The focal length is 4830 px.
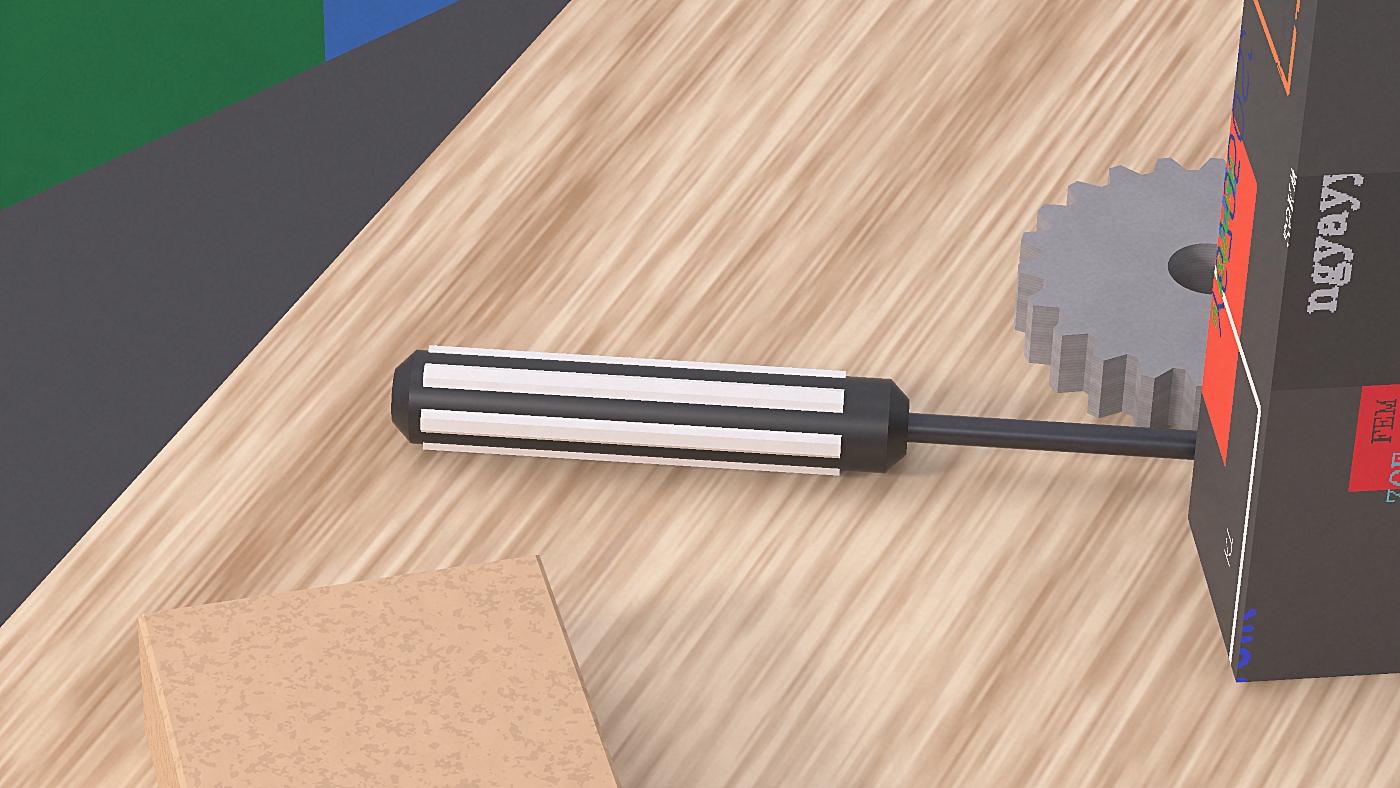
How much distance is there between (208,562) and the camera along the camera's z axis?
72.3cm

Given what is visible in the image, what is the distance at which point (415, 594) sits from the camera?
0.68 m

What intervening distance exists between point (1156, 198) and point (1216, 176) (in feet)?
0.04

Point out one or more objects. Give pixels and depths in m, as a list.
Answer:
- screwdriver [706, 414]: 0.733 m

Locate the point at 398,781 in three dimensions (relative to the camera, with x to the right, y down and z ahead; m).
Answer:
(-0.041, 0.052, 0.651)

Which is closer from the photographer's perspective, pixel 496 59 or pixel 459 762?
pixel 459 762

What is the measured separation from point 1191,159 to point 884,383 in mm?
99

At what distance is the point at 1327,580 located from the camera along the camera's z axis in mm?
695

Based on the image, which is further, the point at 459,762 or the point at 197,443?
the point at 197,443

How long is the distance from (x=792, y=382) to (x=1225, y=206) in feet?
0.26

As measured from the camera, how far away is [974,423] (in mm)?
737

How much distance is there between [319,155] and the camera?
2.645 ft

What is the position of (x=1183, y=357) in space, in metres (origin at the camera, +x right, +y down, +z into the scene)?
(0.075, -0.006, 0.748)

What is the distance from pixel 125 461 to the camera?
0.74 meters

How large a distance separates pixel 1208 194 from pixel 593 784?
183mm

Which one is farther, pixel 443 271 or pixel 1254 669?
pixel 443 271

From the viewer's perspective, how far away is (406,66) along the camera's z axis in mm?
827

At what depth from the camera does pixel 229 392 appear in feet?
2.48
